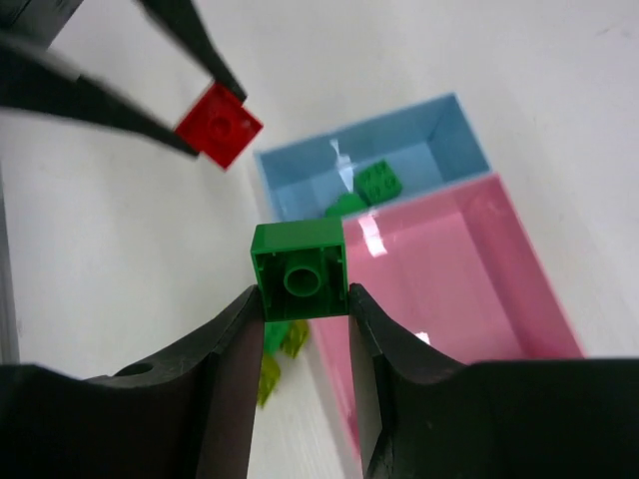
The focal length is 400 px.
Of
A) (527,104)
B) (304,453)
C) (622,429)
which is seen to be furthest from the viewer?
(527,104)

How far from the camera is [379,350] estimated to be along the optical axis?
8.4 cm

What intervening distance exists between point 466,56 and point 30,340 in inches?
19.48

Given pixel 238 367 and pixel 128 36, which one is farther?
pixel 128 36

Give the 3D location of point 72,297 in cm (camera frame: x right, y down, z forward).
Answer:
(-22.5, 5.0, 35.2)

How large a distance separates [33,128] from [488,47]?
47.5 cm

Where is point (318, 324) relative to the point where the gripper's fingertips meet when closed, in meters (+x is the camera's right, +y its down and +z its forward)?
(0.002, 0.049, 0.177)

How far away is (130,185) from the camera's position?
37.8 centimetres

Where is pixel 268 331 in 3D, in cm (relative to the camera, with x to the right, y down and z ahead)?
(-4.1, 6.9, 30.5)

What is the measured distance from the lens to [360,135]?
1.070ft

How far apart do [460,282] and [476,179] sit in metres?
0.10

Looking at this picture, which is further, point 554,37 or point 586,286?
point 554,37

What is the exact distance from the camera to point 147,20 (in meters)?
0.43

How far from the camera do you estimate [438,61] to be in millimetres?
400

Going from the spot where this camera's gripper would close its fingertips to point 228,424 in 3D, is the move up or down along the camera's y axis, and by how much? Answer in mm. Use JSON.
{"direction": "down", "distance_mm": 21}

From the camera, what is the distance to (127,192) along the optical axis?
1.235ft

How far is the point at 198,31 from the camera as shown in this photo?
16.6 cm

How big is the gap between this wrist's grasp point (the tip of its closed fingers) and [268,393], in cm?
17.6

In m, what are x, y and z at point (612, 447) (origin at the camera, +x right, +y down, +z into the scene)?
(0.022, 0.016, 0.030)

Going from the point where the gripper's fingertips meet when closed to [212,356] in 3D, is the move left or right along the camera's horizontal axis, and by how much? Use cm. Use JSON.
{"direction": "left", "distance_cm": 1.8}

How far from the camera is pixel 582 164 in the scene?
365 millimetres

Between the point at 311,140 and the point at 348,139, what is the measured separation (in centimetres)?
3.7

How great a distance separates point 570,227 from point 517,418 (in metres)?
0.38

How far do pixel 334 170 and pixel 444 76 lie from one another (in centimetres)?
15.3

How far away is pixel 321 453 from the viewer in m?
0.31

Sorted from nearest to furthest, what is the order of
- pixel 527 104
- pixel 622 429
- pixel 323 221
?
pixel 622 429 → pixel 323 221 → pixel 527 104

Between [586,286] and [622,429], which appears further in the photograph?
[586,286]
